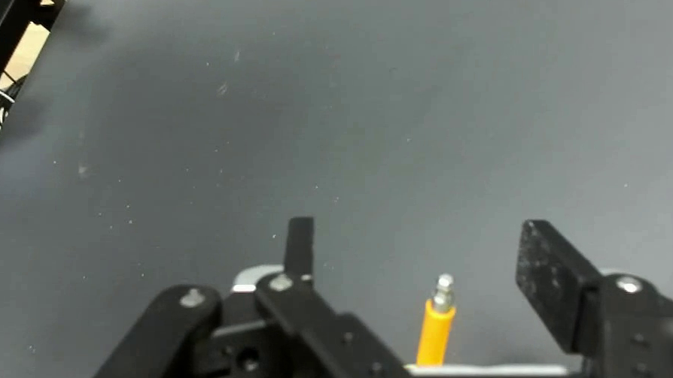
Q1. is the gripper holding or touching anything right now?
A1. No, the jaws are open and nothing is gripped between them.

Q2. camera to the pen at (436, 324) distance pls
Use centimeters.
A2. 15.7

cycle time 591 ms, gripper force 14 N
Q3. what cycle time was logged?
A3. The cycle time was 591 ms.

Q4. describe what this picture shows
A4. A wrist camera view of open black gripper jaws over a dark grey surface, with a yellow-orange, metal-tipped pen-like object near the bottom.

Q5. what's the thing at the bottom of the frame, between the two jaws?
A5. A yellow-orange pen-like object with a metal tip

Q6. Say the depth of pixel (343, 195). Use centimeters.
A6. 32.3

